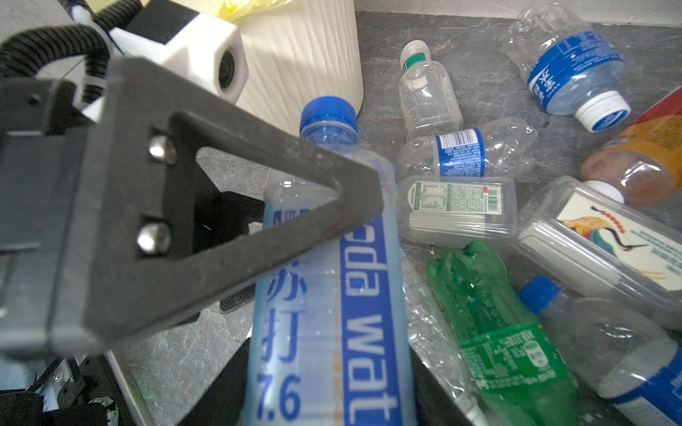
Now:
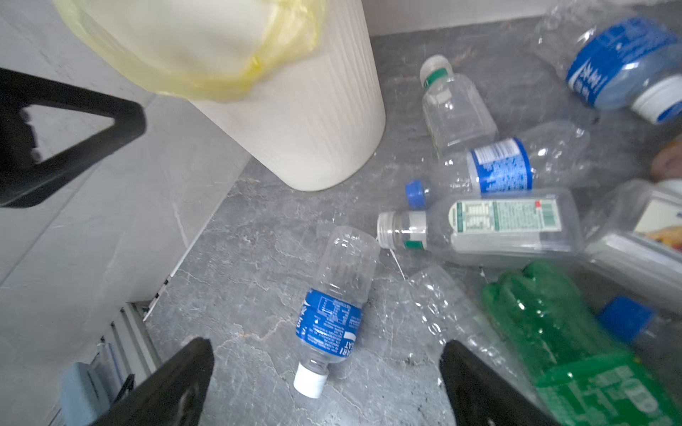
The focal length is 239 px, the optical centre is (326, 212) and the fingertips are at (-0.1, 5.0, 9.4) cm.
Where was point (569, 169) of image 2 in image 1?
[517, 163]
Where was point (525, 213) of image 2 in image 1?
[473, 197]
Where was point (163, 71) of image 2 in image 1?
out of view
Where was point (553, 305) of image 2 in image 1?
[483, 279]
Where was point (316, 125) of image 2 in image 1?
[290, 88]
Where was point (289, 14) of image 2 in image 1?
out of view
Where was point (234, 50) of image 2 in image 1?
out of view
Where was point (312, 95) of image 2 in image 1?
[288, 54]
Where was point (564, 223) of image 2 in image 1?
[504, 208]
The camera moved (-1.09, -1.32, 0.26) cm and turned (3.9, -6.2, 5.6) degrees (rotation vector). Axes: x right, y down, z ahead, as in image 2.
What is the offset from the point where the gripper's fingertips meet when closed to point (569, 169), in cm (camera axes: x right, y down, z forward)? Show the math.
Same point in image 1: (517, 163)
Lens distortion: small
Without the rotation = (517, 163) rotated by (-3.9, 6.2, -5.6) degrees = (554, 155)
Parallax in x = 554 - 569 = -15 px
Pixels from centre = 554 - 326 = 228 px
Depth = (focal length * move right - pixels from centre * move ahead) / parallax = (239 * (-1.09) - 228 * 0.26) / (-15) = (-260.51 - 59.28) / (-15) = -319.79 / (-15) = 21.3 cm
Right of the camera ≈ 21.8 cm
Down from the camera ≈ -3.7 cm
From the fingertips = (right, down, depth) - fingertips = (21.8, -3.7, 21.3) - (-0.1, 5.0, 9.4) = (21.9, -8.7, 11.9) cm
Is that point where the fingertips would close? no
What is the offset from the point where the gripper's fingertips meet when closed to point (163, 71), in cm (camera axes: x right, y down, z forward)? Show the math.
Same point in image 1: out of view, so can't triangulate
Estimated depth ≈ 20.9 cm
Right of the camera ≈ -14.2 cm
Down from the camera ≈ -11.7 cm
From the fingertips = (right, down, depth) - fingertips = (-14.2, -11.7, 20.9) - (-0.1, 5.0, 9.4) = (-14.1, -16.7, 11.5) cm
Is that point where the fingertips would close? no
